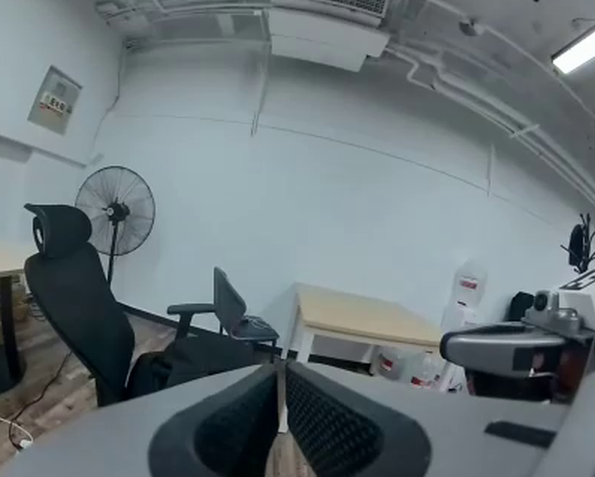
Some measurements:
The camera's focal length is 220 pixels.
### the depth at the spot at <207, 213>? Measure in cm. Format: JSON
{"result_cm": 201.3}

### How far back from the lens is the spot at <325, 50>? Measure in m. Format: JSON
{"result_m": 1.732}

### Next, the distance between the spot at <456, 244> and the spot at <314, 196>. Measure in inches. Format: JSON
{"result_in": 61.7}

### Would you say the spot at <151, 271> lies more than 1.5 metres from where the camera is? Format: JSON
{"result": true}

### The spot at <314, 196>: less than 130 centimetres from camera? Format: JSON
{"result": false}

